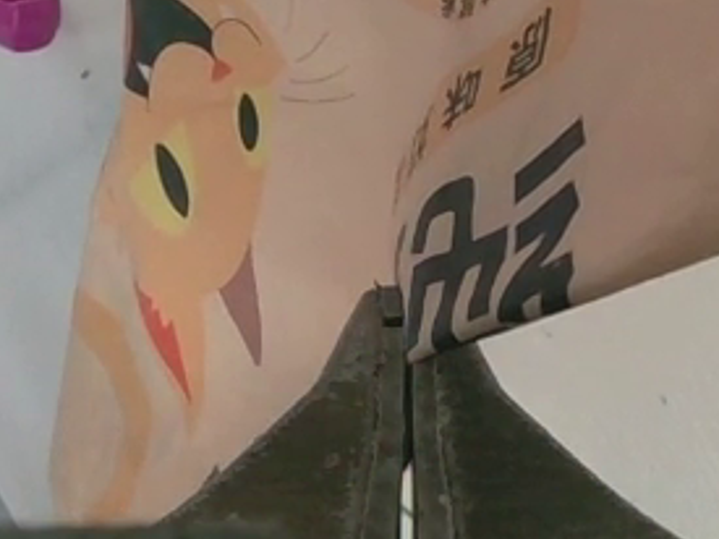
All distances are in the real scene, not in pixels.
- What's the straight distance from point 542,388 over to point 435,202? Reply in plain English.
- Roughly 21.0 cm in a straight line.
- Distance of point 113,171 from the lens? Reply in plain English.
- About 20.6 cm.
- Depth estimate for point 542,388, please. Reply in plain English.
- About 32.0 cm.
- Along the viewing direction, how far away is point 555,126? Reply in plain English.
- It's 10.5 cm away.
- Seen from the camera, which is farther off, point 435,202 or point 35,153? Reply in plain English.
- That's point 35,153.
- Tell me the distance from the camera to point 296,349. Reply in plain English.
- About 17.5 cm.
